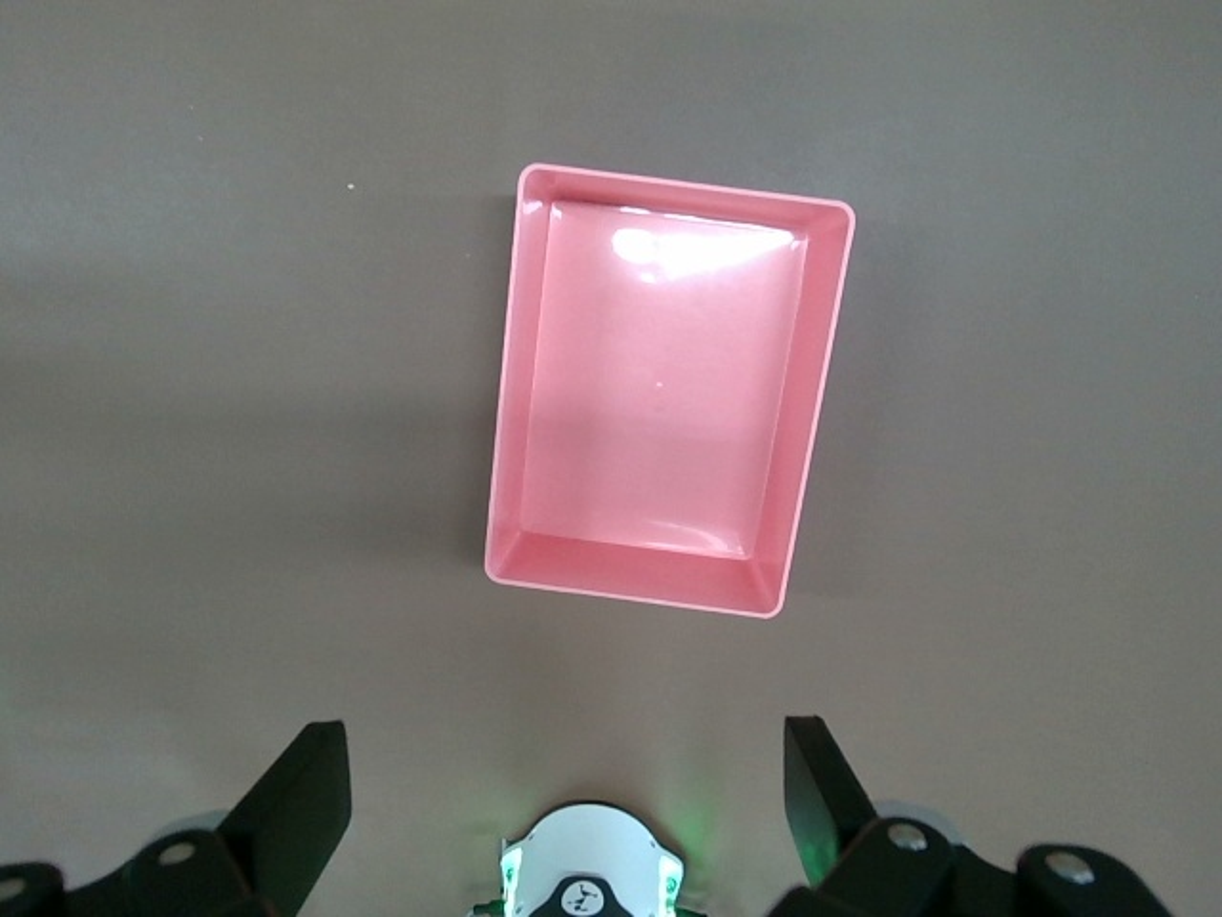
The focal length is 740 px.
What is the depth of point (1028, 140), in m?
0.59
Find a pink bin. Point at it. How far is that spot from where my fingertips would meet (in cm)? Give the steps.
Where the fingertips would meet: at (566, 730), depth ≈ 16.4 cm
Pink bin: at (676, 304), depth ≈ 63.5 cm
Ahead = object depth − fingertip depth = 63.5 − 16.4 = 47.1 cm
Right of the fingertips ≈ 6.4 cm
Down from the fingertips ≈ -19.4 cm
Total distance = √(ahead² + right² + down²) = √(47.1² + 6.4² + (-19.4)²) = 51.3 cm
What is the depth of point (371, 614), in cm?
71.6
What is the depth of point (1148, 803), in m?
0.72
